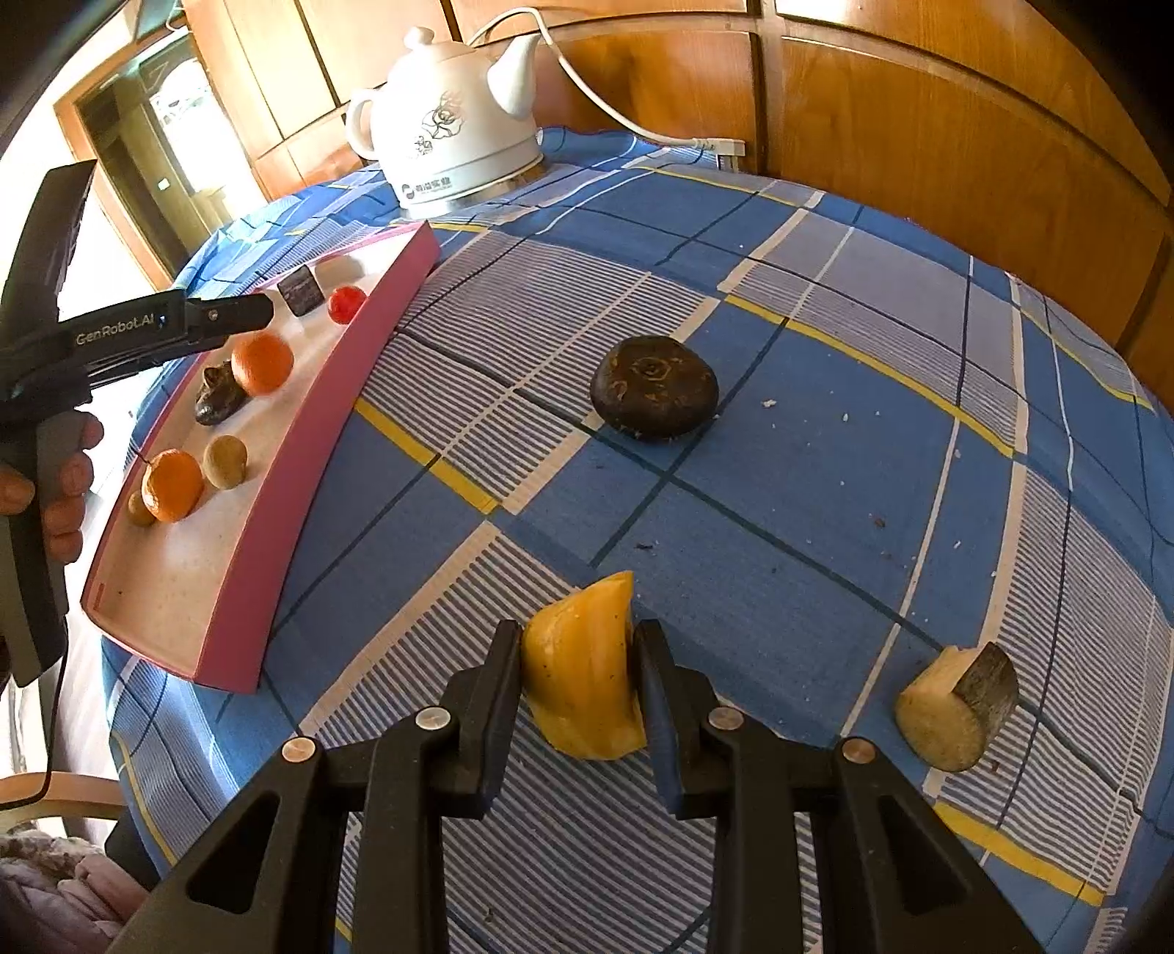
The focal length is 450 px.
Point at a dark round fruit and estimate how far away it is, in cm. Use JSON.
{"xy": [654, 386], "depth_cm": 14.9}
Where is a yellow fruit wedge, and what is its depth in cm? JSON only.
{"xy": [585, 668], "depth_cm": 10.2}
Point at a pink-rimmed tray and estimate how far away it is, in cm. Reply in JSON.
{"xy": [316, 439], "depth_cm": 17.2}
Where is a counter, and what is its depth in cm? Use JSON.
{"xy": [807, 514], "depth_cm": 14.0}
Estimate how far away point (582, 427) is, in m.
0.17
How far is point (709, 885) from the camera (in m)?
0.09
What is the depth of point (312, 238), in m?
0.37
